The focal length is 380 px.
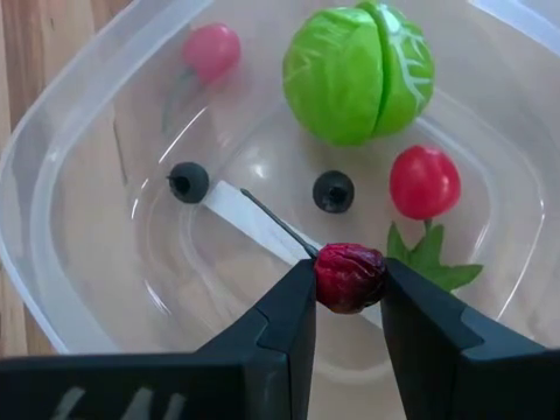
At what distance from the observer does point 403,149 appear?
6.21 inches

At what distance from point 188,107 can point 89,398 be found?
0.501 feet

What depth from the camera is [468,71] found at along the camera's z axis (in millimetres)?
168

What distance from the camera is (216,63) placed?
0.180 m

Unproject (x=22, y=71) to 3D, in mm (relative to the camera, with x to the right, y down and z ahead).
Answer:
(-121, -65, 191)

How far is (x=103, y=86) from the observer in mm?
184

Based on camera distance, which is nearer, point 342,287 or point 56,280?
point 342,287

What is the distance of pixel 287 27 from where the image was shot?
18.5 cm

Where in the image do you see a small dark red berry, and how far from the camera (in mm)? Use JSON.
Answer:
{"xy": [349, 278], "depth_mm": 94}

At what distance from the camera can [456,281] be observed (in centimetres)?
13.7

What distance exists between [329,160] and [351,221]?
0.028 meters

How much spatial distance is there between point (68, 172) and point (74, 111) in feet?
0.099

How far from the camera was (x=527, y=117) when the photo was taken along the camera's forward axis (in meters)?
0.156

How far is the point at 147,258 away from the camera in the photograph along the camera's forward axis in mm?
155

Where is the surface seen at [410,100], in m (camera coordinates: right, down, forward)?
(0.047, -0.040, 0.135)

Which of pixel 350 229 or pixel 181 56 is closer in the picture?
pixel 350 229

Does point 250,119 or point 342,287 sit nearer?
point 342,287

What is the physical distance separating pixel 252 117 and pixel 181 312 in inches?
3.41
